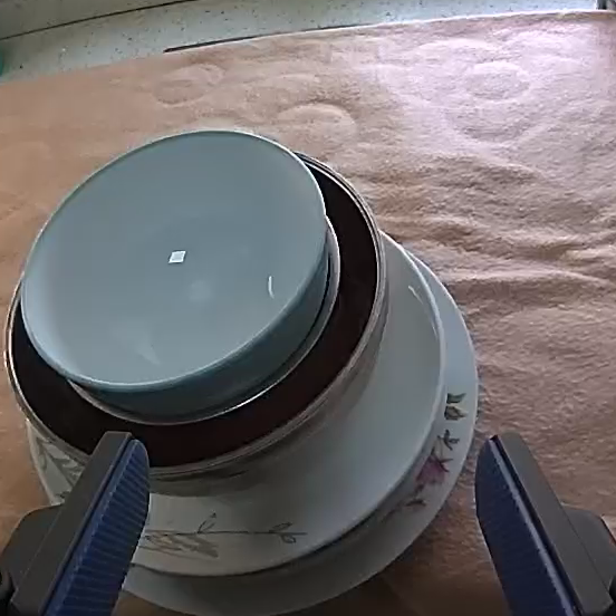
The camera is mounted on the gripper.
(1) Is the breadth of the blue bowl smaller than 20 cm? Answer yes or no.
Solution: Yes.
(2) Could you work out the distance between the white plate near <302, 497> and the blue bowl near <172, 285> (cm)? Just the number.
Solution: 9.4
